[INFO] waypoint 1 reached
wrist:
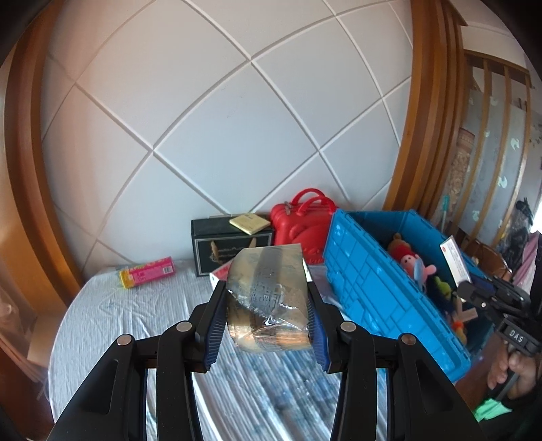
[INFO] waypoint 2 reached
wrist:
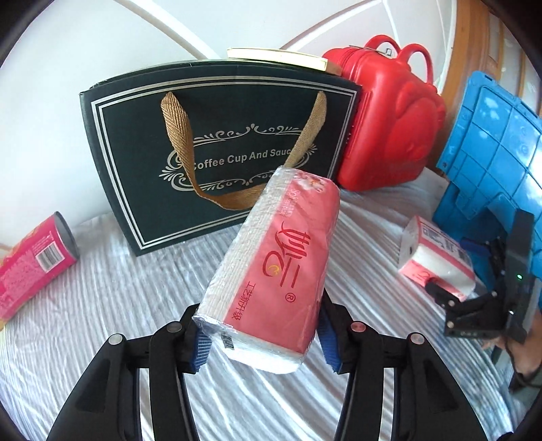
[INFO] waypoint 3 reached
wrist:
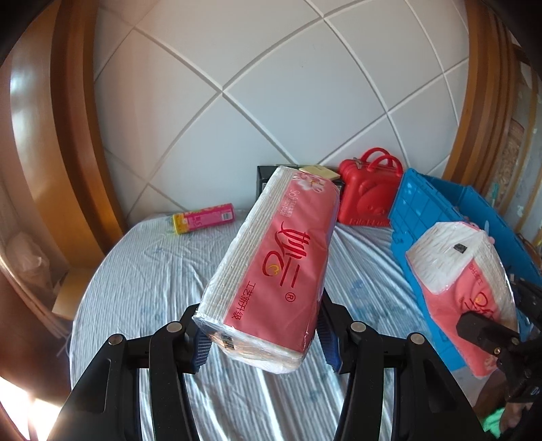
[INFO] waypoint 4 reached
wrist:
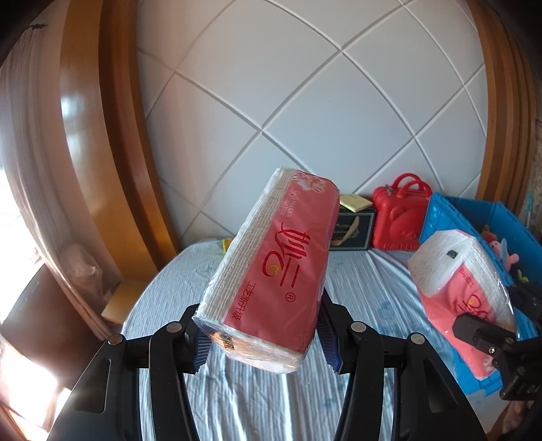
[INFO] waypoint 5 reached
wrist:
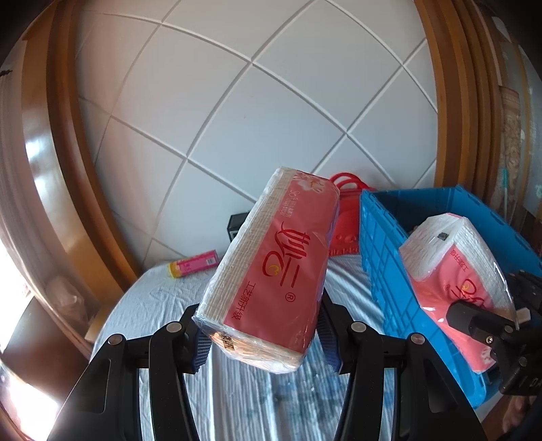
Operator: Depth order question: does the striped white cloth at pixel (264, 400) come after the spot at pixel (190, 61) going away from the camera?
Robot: no
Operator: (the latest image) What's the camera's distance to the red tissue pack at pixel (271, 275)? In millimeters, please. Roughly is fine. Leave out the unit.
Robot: 84
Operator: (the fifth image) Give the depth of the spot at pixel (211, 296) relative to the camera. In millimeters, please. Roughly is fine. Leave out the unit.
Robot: 77
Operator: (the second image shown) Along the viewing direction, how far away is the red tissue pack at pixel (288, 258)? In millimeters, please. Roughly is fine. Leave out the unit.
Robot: 90
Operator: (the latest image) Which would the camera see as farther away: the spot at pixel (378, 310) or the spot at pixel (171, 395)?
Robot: spot at pixel (378, 310)
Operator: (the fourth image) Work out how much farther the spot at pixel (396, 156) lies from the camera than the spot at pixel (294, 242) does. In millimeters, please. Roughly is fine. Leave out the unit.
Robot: 576
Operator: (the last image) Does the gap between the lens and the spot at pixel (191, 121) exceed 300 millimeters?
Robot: yes
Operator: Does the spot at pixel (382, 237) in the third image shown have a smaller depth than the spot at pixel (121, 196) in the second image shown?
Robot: no
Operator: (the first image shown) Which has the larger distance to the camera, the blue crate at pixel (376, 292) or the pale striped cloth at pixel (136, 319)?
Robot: pale striped cloth
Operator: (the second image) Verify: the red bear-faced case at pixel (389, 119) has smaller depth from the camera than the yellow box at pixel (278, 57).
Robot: no
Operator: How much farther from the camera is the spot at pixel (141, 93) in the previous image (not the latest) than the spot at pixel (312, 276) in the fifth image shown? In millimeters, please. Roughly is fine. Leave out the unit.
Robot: 468
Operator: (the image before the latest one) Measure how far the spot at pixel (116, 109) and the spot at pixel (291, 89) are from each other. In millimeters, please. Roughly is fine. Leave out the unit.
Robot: 653
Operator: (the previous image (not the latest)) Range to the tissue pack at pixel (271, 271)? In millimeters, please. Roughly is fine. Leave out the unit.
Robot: 86
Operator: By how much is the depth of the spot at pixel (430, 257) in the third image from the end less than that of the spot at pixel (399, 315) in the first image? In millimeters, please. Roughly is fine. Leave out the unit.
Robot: 248
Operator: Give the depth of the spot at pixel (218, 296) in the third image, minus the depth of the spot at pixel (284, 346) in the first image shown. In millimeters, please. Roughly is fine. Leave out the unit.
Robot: -23
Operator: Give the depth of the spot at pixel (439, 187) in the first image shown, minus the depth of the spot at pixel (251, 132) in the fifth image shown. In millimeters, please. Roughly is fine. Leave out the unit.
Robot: 262
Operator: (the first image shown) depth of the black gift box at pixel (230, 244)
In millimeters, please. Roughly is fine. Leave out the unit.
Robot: 699
